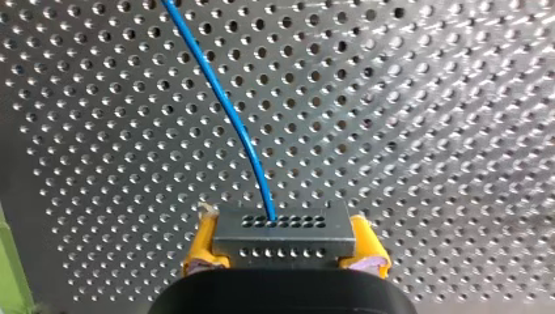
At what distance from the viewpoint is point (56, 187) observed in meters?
0.36

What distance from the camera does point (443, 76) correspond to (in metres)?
0.29

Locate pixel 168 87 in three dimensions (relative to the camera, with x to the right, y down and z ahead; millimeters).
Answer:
(-90, -66, 322)

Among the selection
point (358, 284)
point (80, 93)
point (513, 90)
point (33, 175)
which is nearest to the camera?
point (358, 284)

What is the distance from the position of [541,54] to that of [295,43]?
177 millimetres

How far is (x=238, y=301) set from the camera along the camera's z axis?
0.255 feet

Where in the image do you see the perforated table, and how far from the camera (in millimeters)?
[426,131], 311 millimeters

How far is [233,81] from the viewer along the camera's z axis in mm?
312

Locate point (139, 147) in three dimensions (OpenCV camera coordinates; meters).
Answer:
(-0.121, -0.018, 0.341)

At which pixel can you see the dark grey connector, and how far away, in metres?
(284,232), 0.114 metres

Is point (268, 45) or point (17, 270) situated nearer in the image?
point (268, 45)

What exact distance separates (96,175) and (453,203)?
1.019ft

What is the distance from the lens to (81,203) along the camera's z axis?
0.36 meters

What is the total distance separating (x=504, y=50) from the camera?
0.932 feet

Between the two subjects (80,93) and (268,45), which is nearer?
(268,45)

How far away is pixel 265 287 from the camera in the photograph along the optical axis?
0.08m

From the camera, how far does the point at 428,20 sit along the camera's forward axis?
28.1 cm

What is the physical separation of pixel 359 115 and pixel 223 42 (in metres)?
0.12

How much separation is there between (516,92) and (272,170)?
196 mm
